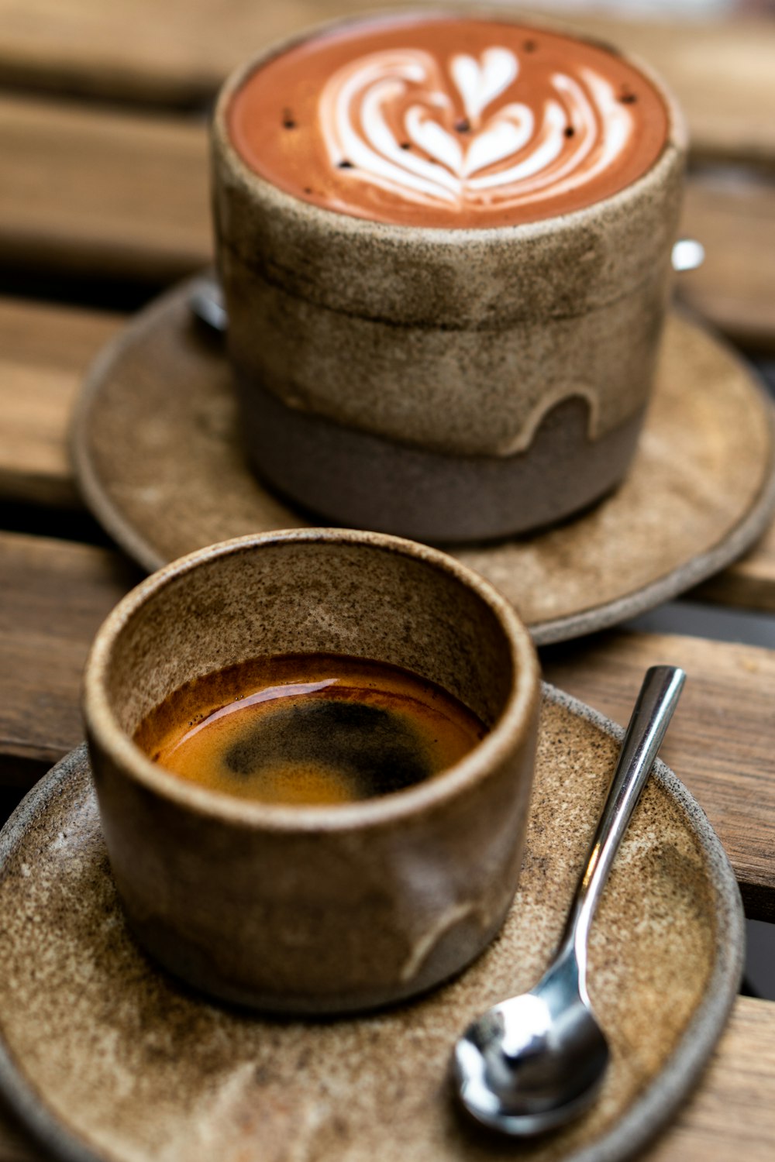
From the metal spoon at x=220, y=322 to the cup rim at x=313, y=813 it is 193 mm.
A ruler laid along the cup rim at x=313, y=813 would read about 63 mm.
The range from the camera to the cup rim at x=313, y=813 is 260 mm.
